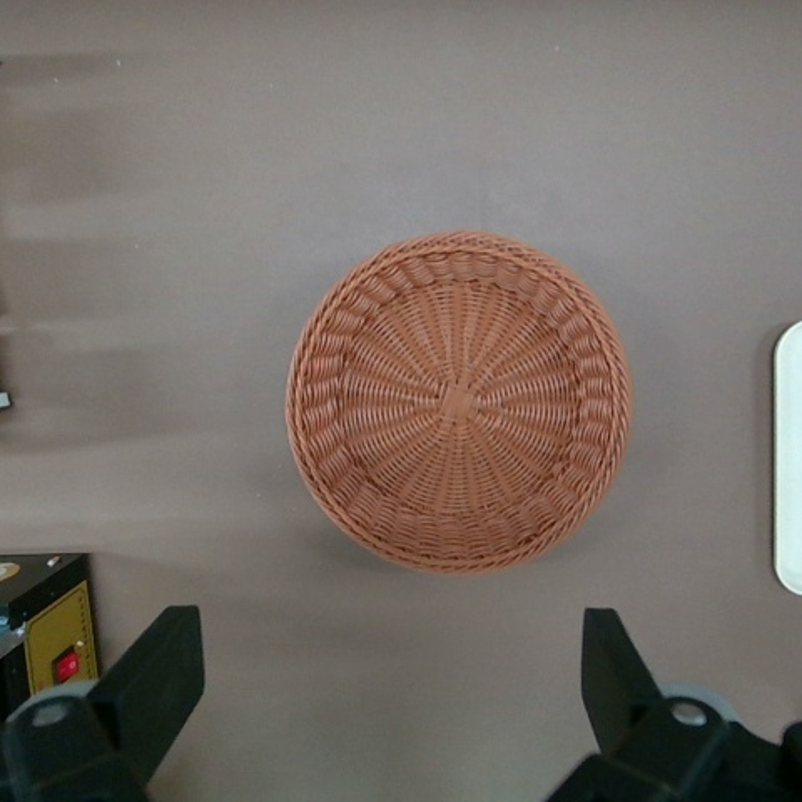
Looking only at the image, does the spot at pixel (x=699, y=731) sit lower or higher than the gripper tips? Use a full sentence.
The spot at pixel (x=699, y=731) is lower in the image.
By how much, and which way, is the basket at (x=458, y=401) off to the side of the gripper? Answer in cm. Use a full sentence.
Centering the tool tip on the basket at (x=458, y=401) calls for a sideways translation of 2.6 centimeters to the right.
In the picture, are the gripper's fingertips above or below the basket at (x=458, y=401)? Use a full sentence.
The gripper's fingertips appear below the basket at (x=458, y=401) in the picture.
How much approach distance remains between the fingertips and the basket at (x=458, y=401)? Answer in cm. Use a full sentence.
The forward distance from the fingertips along the approach axis to the basket at (x=458, y=401) is 43.5 centimeters.
